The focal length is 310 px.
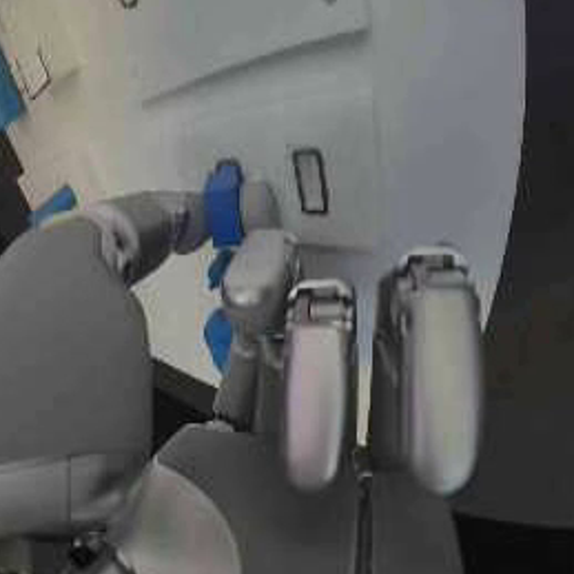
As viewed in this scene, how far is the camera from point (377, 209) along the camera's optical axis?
11.5 centimetres

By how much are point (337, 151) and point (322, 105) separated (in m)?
0.015

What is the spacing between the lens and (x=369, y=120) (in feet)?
0.317

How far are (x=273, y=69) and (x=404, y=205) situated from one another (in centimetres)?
6.4

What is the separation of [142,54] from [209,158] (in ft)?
0.163

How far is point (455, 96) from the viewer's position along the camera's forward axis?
0.279 ft

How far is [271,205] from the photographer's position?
0.410ft

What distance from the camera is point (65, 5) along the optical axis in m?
0.101

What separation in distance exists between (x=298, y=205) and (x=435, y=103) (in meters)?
0.062

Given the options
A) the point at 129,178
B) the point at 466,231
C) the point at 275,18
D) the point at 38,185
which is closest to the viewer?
the point at 275,18

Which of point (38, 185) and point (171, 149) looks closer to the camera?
point (171, 149)

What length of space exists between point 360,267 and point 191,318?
0.504ft

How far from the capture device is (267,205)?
12.3cm

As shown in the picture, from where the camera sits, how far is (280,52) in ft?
0.317

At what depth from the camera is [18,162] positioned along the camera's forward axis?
22.4 cm

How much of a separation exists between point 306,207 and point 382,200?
3.1cm

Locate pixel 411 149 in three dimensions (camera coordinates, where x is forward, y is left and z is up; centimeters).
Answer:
(10.1, -4.6, 3.7)

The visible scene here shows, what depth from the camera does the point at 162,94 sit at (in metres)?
0.120

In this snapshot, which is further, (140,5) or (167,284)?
(167,284)

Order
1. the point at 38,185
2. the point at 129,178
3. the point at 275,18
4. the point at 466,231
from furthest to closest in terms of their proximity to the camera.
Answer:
the point at 38,185
the point at 129,178
the point at 466,231
the point at 275,18

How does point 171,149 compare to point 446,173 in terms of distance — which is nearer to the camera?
point 446,173

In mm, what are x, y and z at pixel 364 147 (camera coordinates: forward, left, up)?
(102, -29, 38)

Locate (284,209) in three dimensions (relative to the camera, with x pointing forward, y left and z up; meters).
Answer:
(0.129, 0.001, 0.026)
